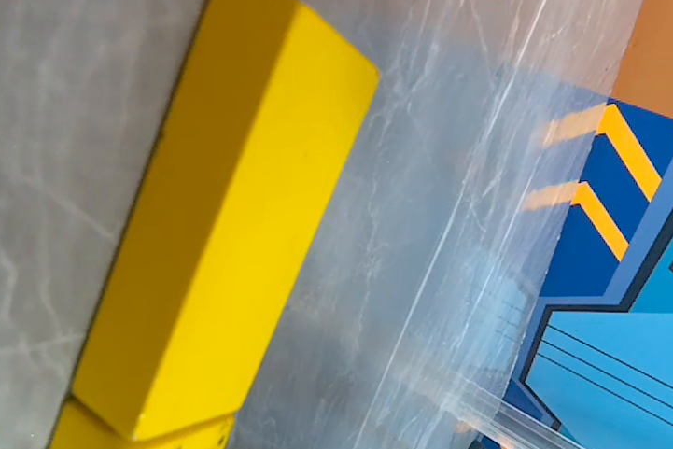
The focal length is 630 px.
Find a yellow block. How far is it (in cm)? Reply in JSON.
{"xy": [276, 83], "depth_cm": 7.9}
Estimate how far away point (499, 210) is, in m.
0.290
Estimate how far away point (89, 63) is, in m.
0.072
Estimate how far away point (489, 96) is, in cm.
20.2
